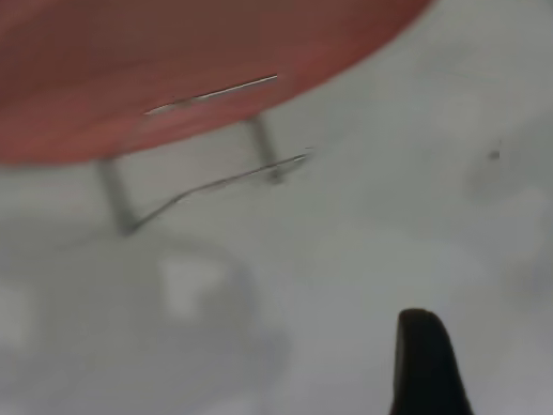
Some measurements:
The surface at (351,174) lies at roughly 0.386 m from the camera.
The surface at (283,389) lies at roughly 0.365 m from the camera.
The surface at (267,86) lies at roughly 0.354 m from the camera.
